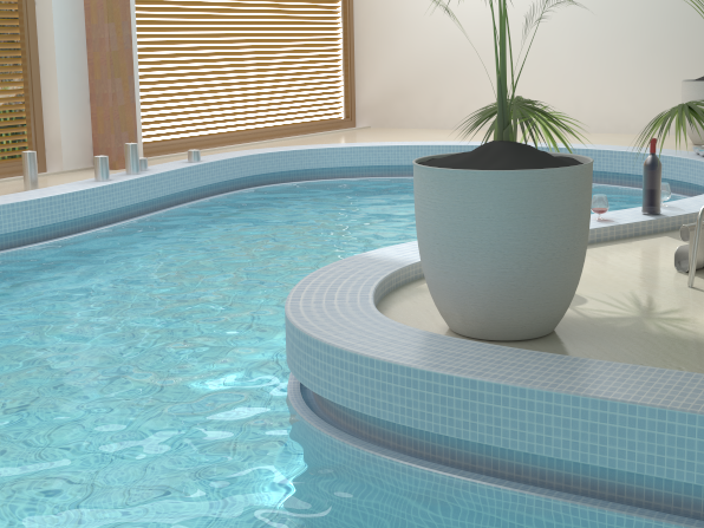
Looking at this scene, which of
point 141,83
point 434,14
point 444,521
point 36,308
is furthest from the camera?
point 434,14

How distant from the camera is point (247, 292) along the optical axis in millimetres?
5817

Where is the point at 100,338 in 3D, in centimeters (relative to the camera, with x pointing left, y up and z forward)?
(119, -35, 494)

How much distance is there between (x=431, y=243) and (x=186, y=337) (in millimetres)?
1616

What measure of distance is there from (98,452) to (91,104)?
261 inches

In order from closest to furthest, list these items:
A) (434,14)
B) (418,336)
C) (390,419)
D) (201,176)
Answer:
(390,419)
(418,336)
(201,176)
(434,14)

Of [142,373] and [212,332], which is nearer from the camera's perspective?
[142,373]

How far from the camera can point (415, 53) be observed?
43.6 ft

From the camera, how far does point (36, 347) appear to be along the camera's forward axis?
4.81 m

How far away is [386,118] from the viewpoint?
539 inches

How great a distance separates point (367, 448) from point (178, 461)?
628 millimetres

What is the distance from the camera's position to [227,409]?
3.95 meters

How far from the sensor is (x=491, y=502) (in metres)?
3.13

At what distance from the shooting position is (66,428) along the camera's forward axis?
3780mm

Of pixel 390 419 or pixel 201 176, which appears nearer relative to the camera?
pixel 390 419

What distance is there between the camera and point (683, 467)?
2922mm

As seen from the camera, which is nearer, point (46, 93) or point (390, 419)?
point (390, 419)

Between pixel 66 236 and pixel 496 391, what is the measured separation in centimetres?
516

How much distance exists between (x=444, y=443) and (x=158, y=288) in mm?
2917

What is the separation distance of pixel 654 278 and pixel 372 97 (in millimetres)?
9281

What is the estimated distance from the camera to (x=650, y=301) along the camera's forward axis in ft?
14.4

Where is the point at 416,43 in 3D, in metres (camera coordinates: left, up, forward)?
(-0.82, 2.81, 13.26)

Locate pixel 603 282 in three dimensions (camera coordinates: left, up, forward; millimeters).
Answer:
(-1124, -83, 4747)
